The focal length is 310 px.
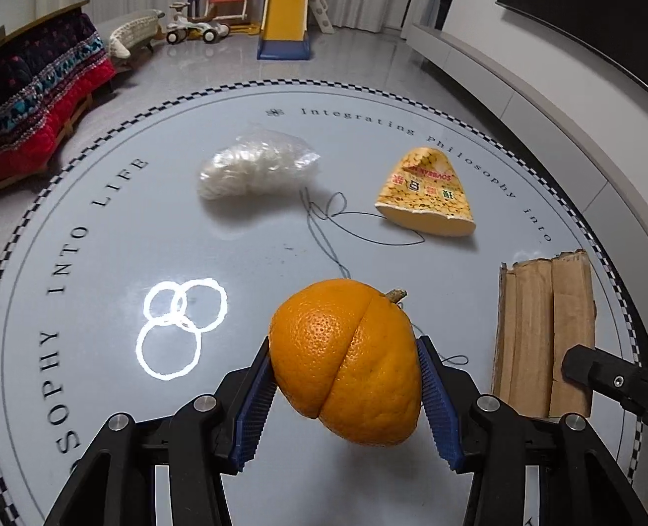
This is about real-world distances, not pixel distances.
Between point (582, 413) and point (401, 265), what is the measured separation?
0.181 metres

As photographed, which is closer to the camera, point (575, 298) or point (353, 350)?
point (353, 350)

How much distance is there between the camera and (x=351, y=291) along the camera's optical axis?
102 millimetres

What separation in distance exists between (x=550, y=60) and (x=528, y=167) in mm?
1345

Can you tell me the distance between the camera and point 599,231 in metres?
0.774

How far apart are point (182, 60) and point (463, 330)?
7.773 feet

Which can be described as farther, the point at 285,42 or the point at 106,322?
the point at 285,42

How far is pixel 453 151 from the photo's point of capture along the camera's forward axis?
15.11 inches

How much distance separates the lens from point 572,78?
90.0 cm

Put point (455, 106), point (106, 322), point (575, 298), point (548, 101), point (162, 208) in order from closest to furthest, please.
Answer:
point (575, 298) < point (106, 322) < point (162, 208) < point (548, 101) < point (455, 106)

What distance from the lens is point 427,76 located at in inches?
76.00

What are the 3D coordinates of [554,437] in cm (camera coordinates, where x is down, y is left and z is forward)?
(4.6, -6.1, 5.5)

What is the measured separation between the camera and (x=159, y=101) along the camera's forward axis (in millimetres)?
1235

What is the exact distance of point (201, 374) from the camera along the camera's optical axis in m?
0.179

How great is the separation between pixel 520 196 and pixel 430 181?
17.5 centimetres

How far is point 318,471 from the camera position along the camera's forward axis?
5.99 inches

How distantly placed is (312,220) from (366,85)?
5.453 feet

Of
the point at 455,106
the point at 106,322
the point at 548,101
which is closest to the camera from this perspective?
the point at 106,322

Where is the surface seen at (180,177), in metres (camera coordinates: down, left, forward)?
(-0.088, 0.148, 0.284)

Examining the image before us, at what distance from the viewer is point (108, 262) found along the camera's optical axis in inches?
8.52

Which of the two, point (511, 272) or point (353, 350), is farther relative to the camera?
point (511, 272)

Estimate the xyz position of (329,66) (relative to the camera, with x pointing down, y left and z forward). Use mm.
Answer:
(-1289, -11, 1711)

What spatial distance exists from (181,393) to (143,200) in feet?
0.632
